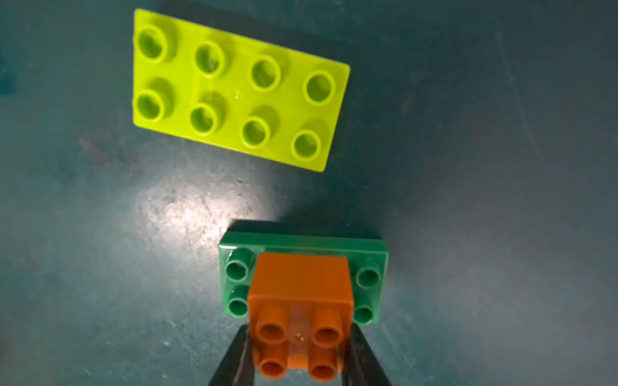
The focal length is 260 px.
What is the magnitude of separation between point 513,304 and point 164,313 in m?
0.157

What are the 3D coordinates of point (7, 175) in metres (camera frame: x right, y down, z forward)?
(-0.122, -0.007, 0.097)

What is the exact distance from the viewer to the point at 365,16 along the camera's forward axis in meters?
0.083

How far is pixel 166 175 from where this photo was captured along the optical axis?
0.322ft

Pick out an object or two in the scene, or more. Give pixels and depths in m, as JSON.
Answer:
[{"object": "orange brick", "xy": [300, 282], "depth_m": 0.082}, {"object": "dark-green brick", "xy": [369, 276], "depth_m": 0.100}, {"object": "lime brick", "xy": [235, 88], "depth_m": 0.079}]

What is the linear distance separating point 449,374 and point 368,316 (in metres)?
0.067

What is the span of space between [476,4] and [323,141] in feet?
0.198

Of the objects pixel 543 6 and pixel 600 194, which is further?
pixel 600 194

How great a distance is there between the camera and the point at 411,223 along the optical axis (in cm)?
10.7

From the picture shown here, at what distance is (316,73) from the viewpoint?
0.251 ft

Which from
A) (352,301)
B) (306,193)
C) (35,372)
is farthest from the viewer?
(35,372)

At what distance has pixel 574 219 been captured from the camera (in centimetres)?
10.8

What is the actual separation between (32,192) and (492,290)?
7.69 inches

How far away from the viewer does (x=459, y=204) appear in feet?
0.342

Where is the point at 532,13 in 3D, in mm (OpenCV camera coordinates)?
(68, -51, 85)

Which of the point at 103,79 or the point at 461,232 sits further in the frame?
the point at 461,232

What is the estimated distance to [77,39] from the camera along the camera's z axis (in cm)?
8.3

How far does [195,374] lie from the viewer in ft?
0.434
